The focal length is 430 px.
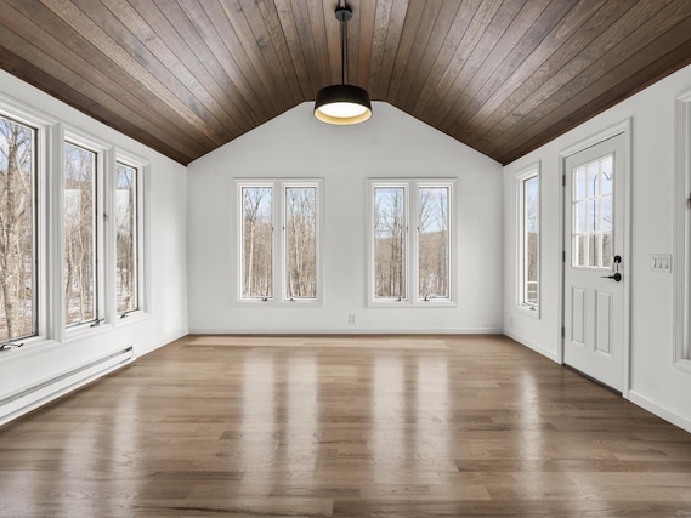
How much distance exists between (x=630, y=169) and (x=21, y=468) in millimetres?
4396

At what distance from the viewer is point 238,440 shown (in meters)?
2.58

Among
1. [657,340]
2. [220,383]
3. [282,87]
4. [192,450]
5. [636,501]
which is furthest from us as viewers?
[282,87]

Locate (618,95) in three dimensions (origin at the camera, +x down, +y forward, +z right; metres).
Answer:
(-1.27, 3.27, 2.12)

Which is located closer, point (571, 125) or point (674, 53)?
point (674, 53)

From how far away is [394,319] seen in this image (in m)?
5.85

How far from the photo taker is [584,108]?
3.65 m

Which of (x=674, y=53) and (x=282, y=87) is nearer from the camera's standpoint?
(x=674, y=53)

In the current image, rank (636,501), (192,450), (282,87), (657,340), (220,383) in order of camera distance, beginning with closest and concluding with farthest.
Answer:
(636,501), (192,450), (657,340), (220,383), (282,87)

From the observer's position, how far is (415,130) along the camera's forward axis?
5790 mm

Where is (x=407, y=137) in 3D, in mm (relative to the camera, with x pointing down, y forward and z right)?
(-1658, 5800, 847)

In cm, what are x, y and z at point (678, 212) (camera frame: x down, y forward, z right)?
(-30, 275, 218)

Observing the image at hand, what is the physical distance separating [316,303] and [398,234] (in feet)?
4.88

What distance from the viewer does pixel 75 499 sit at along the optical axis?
6.57 ft

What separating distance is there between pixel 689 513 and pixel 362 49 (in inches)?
168

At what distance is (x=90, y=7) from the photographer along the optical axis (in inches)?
103

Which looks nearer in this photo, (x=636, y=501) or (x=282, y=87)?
(x=636, y=501)

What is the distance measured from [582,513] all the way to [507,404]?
52.9 inches

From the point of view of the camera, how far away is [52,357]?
3.38 m

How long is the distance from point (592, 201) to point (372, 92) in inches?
119

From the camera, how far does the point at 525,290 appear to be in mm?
5382

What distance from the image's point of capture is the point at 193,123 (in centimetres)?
475

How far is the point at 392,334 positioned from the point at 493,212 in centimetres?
215
